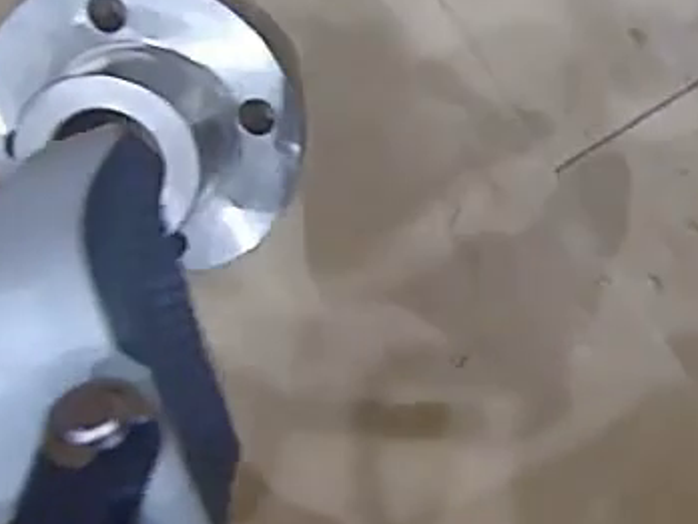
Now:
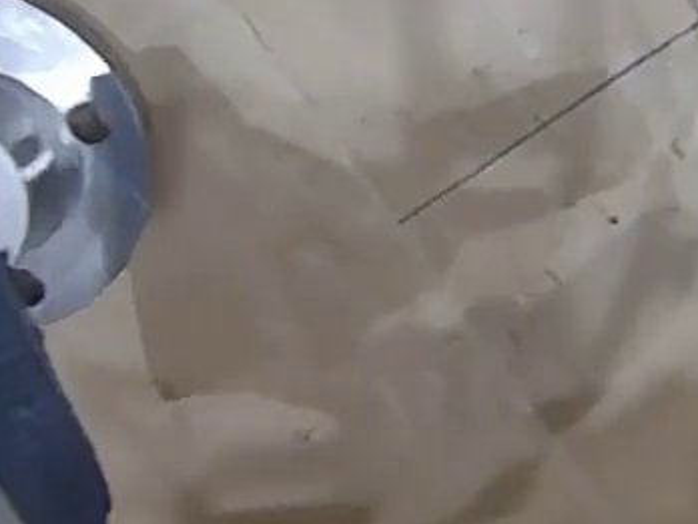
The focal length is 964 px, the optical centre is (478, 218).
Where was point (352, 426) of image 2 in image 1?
[501, 354]
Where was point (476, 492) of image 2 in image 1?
[611, 423]
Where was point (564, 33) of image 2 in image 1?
out of view
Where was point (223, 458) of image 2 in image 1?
[385, 376]
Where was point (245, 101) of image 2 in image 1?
[422, 54]
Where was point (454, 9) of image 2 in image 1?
out of view
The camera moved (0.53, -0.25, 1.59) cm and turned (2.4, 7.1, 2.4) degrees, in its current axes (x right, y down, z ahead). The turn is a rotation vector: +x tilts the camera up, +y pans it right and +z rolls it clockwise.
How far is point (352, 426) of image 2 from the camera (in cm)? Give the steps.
Same point in image 1: (501, 354)
Lens distortion: small
Without the rotation = (501, 354) rotated by (-2.4, -7.1, -2.4) degrees = (388, 398)
Shift in x = 388 - 352 = 36 px
Pixels from centre = 388 - 478 = -90 px
Depth = (focal length * move right - pixels from centre * move ahead) / shift = (964 * 0.53 - (-90) * 1.59) / 36 = (510.92 - (-143.1)) / 36 = 654.02 / 36 = 18.2 cm
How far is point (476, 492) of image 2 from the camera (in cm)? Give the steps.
Same point in image 1: (611, 423)
Lens distortion: small
Without the rotation = (611, 423) rotated by (-2.4, -7.1, -2.4) degrees = (501, 460)
Shift in y = 460 - 492 = -32 px
Pixels from centre = 460 - 218 = 242 px
Depth = (focal length * move down - pixels from centre * move ahead) / shift = (964 * (-0.25) - 242 * 1.59) / (-32) = (-241 - 384.78) / (-32) = -625.78 / (-32) = 19.6 cm
